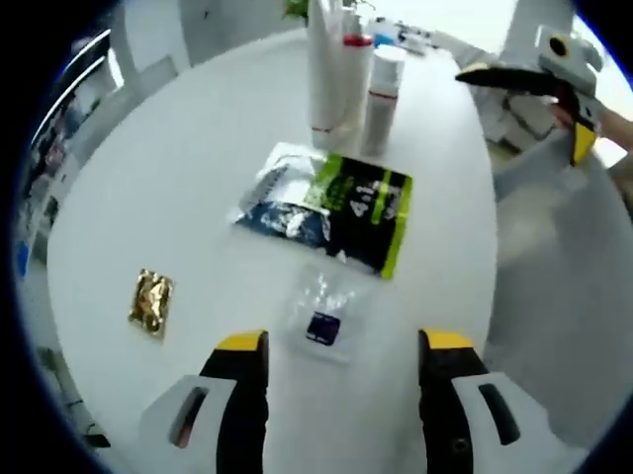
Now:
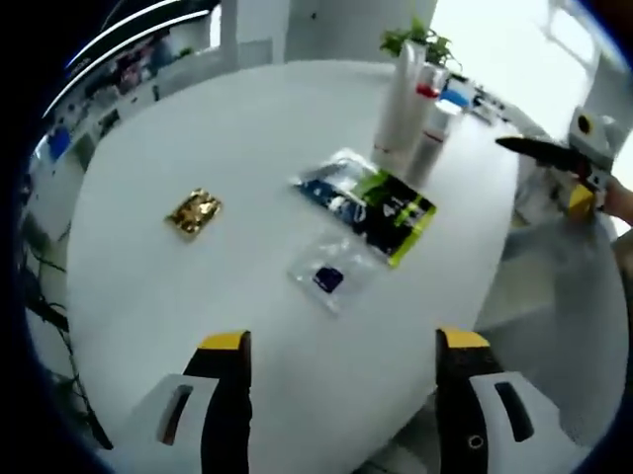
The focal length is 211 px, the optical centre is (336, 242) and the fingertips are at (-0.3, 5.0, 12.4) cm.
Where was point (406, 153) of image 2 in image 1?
[355, 123]
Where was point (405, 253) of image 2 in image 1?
[396, 255]
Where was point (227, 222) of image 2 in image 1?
[186, 302]
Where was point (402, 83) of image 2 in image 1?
[323, 41]
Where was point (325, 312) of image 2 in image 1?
[335, 367]
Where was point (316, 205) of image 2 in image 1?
[272, 237]
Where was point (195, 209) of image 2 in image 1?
[149, 297]
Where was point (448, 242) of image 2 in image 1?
[439, 218]
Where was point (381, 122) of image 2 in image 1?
[312, 97]
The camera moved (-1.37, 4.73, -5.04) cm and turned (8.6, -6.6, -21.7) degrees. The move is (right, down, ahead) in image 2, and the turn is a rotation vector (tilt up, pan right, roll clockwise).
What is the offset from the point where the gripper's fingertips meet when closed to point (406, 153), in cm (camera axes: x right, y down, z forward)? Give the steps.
Match in image 1: (355, 123)
Lens distortion: large, but it mostly cancels out here
With the camera's turn undone = (355, 123) rotated by (-8.6, 6.6, 21.7) degrees = (413, 177)
Disparity in y = 177 - 153 = 24 px
Pixels from centre = 177 - 242 = -65 px
Depth = (focal length * move down - pixels from centre * move ahead) / disparity = (211 * 4.73 - (-65) * (-5.04)) / 24 = (998.03 - 327.6) / 24 = 670.43 / 24 = 27.9 cm
Right of the camera: about 10.4 cm
Down from the camera: about -13.2 cm
From the fingertips = (right, down, depth) - fingertips = (10.4, -13.2, 27.9) - (-0.3, 5.0, 12.4) = (10.7, -18.2, 15.5) cm
Between the fingers? no
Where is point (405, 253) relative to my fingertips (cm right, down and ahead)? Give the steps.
Match in image 1: (396, 255)
Lens distortion: small
With the camera's turn undone = (396, 255) rotated by (-8.6, 6.6, 21.7) degrees = (409, 316)
Disparity in y = 316 - 253 = 63 px
Pixels from centre = 316 - 242 = 74 px
Depth = (focal length * move down - pixels from centre * move ahead) / disparity = (211 * 4.73 - 74 * (-5.04)) / 63 = (998.03 - (-372.96)) / 63 = 1370.99 / 63 = 21.8 cm
Right of the camera: about 7.3 cm
Down from the camera: about 1.1 cm
From the fingertips = (right, down, depth) - fingertips = (7.3, 1.1, 21.8) - (-0.3, 5.0, 12.4) = (7.6, -3.9, 9.4) cm
Between the fingers? no
